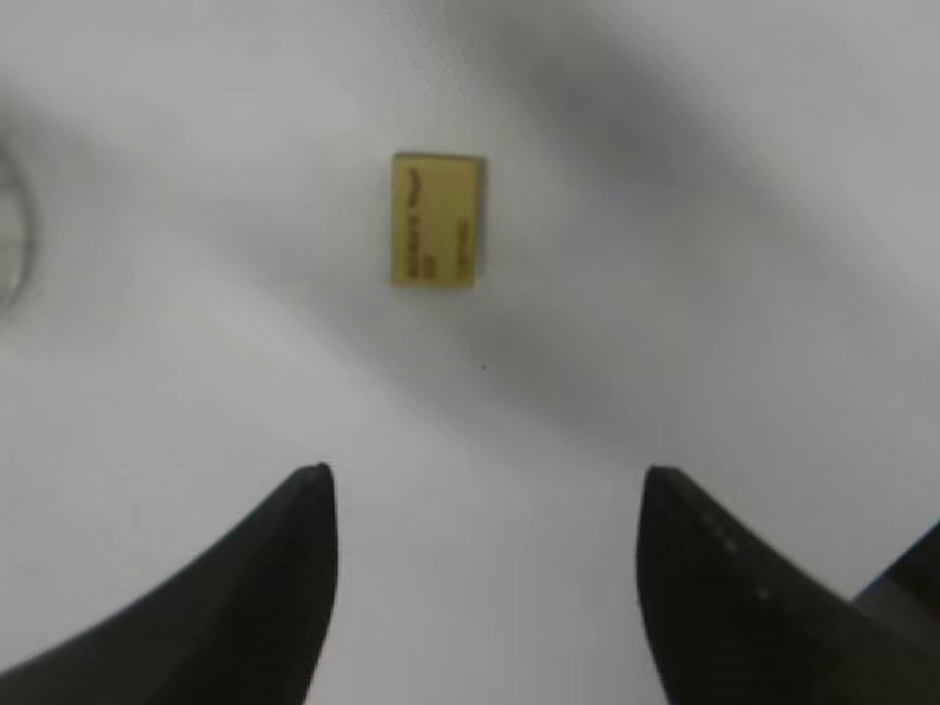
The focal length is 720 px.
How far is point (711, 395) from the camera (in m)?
0.204
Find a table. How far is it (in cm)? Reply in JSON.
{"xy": [735, 221], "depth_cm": 18.8}
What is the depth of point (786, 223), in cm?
18.9
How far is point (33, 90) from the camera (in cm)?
17.2
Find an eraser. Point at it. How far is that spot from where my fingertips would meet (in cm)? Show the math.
Where the fingertips would meet: pixel (486, 540), depth ~ 12.0 cm
Eraser: pixel (436, 221), depth ~ 17.6 cm
Ahead = object depth - fingertip depth = 17.6 - 12.0 = 5.6 cm
Right of the fingertips ~ -1.1 cm
Down from the fingertips ~ -6.1 cm
Straight-line distance = sqrt(ahead**2 + right**2 + down**2) = sqrt(5.6**2 + (-1.1)**2 + (-6.1)**2) = 8.4 cm
